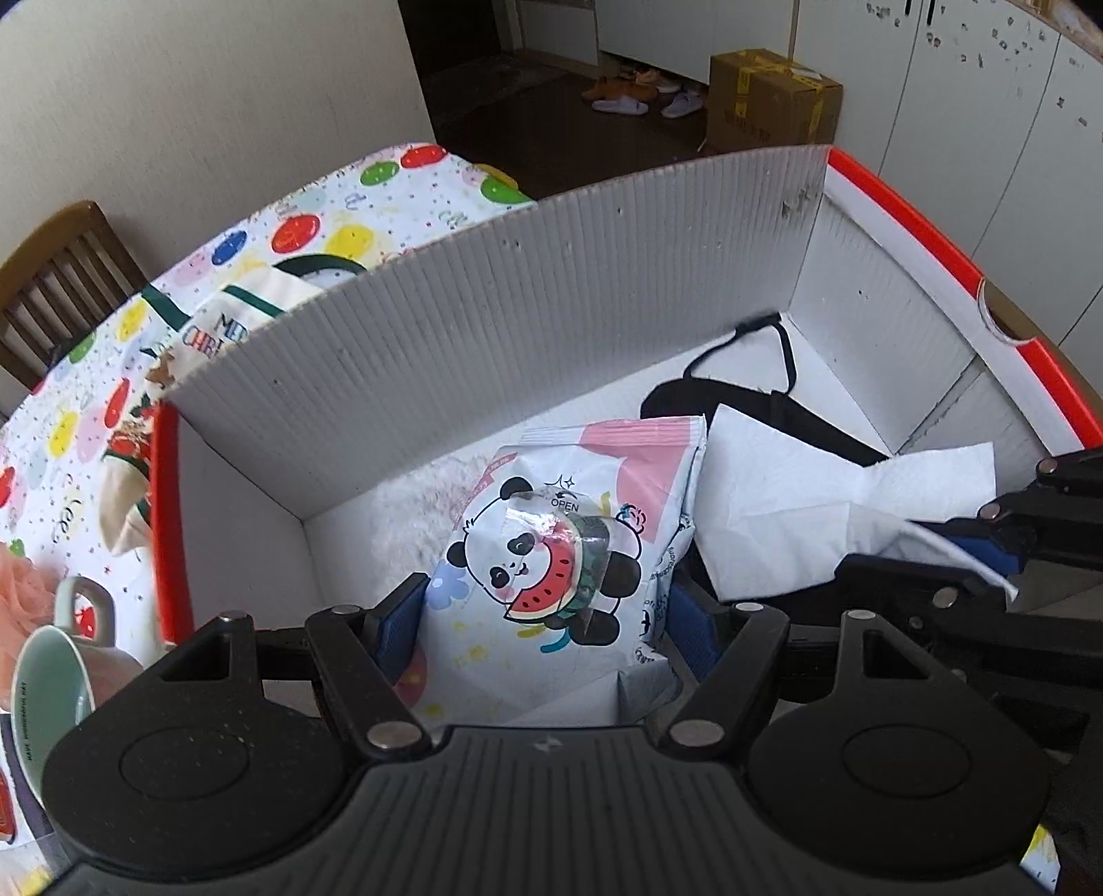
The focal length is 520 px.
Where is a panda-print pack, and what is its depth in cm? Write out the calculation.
Location: (545, 595)
Opposite edges: (442, 559), (668, 583)
Apparent span = √((668 - 442)² + (583 - 559)²) = 227 px
True span ≈ 5.8 cm
Depth = focal length × true span / apparent span = 520 × 5.8 / 227 = 13.3 cm
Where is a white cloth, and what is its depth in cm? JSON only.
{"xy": [767, 524], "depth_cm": 15.7}
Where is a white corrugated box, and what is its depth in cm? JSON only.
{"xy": [553, 312], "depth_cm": 18.3}
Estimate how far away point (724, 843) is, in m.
0.038
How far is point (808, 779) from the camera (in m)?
0.045
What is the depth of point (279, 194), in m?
0.891
